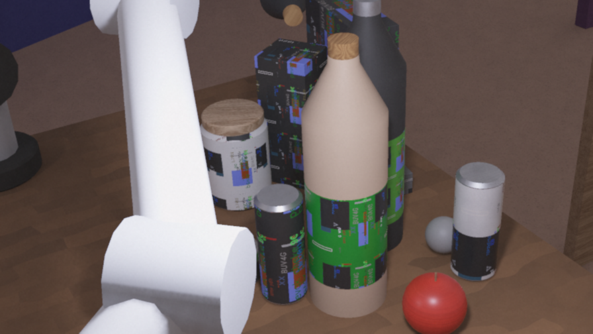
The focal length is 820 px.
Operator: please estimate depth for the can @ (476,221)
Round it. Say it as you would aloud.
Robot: Thirty-five inches
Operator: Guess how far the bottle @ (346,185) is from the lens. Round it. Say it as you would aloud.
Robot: Thirty-two inches
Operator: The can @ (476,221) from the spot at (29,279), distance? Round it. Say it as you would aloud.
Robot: Twenty-one inches
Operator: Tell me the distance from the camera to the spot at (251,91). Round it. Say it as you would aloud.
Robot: Fifty-six inches
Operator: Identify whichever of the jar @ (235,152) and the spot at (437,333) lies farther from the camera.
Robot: The jar @ (235,152)
